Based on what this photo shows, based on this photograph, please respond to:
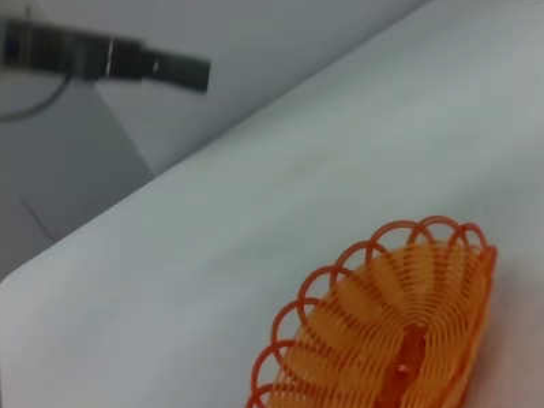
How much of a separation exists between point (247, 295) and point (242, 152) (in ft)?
0.918

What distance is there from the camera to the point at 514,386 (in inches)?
16.15

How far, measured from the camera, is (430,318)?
481 millimetres

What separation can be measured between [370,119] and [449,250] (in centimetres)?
30.1

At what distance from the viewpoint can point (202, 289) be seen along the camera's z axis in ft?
2.139

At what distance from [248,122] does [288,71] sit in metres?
0.083

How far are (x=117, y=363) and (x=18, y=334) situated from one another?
176 mm

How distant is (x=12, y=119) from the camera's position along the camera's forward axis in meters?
1.203

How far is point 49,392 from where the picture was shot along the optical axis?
25.14 inches

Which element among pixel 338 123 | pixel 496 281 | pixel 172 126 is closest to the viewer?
pixel 496 281

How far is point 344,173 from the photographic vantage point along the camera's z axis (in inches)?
27.40

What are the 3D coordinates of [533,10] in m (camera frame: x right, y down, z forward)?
(0.252, -0.187, 0.792)

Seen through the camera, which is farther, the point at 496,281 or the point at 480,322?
the point at 496,281

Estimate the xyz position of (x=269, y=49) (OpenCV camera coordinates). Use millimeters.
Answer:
(-3, -180, 954)

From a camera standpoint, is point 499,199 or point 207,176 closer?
point 499,199

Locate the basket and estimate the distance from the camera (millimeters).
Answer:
(378,352), 480 millimeters

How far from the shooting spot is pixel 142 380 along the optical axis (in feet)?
1.923

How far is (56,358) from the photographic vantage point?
26.74 inches
